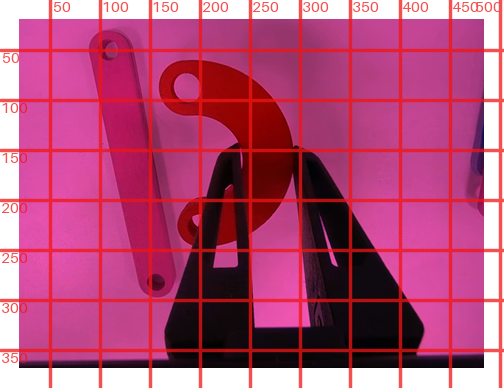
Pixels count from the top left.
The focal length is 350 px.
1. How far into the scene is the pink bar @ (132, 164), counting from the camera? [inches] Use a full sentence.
Measured from the camera, the pink bar @ (132, 164) is 6.5 inches away.
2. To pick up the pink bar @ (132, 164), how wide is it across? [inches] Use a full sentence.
The pink bar @ (132, 164) is roughly 0.8 inches across.
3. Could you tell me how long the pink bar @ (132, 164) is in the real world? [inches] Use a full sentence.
Measured along its longest side, the pink bar @ (132, 164) is about 5.1 inches.
